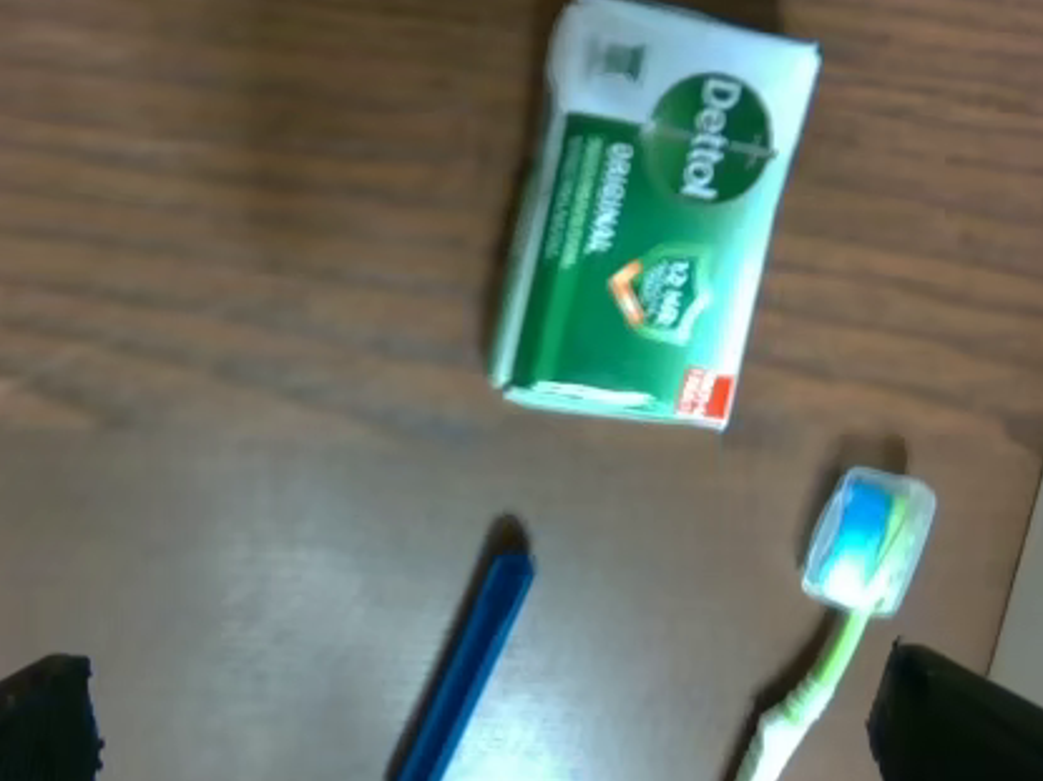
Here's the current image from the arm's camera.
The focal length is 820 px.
Query: need width of the green-white Dettol soap pack at x=677, y=89
(a) 0.054 meters (b) 0.032 meters
Result: a
Query: Estimate the actual length of the green-white Dettol soap pack at x=677, y=89.
(a) 0.087 meters (b) 0.045 meters
Result: a
Query: How far from the camera would you say the green-white Dettol soap pack at x=677, y=89 is?
(a) 0.246 meters (b) 0.170 meters
Result: b
